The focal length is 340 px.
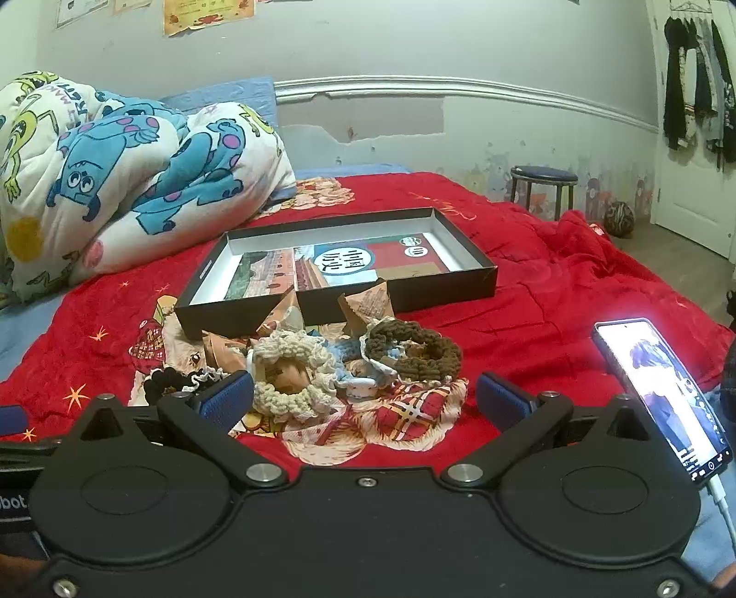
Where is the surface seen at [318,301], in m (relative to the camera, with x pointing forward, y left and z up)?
(0.314, 0.044, -0.011)

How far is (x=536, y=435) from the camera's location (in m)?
0.066

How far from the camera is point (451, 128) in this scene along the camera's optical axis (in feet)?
4.661

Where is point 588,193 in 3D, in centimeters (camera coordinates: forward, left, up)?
(181.8, -143.2, 61.8)

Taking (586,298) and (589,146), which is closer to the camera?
(586,298)

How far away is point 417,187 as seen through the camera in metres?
0.785

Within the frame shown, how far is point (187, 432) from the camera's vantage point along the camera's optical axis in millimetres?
66

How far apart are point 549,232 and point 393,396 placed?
0.361 m

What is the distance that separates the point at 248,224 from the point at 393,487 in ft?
2.149

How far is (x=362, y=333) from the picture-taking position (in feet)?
0.918

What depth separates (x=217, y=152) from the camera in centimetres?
54.5

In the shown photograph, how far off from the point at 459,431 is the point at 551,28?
6.962 feet

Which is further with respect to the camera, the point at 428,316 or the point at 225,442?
the point at 428,316

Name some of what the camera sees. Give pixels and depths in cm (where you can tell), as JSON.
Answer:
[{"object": "brown crocheted scrunchie", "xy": [416, 347], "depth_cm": 27.1}, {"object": "open shallow box", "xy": [460, 276], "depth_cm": 32.1}, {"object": "cream crocheted scrunchie", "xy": [288, 368], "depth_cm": 23.5}, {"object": "lit phone", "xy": [667, 391]}]

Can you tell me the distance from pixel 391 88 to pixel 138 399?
4.720 ft

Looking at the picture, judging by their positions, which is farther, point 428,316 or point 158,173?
point 158,173

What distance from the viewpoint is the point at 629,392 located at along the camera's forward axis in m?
0.189

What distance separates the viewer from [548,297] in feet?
1.045
